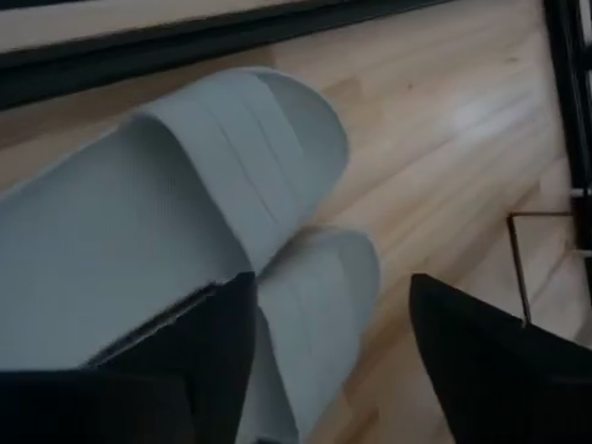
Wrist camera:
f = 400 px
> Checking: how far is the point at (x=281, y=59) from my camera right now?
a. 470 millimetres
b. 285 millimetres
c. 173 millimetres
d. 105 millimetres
b.
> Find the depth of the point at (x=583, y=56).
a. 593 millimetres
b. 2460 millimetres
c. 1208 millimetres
a.
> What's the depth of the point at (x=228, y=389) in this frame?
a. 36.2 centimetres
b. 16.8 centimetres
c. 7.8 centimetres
c.
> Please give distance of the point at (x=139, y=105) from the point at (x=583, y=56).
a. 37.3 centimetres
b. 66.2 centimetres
b.
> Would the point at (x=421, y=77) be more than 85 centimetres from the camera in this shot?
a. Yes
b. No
b.
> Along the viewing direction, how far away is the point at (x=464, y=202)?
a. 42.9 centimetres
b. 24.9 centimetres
a.
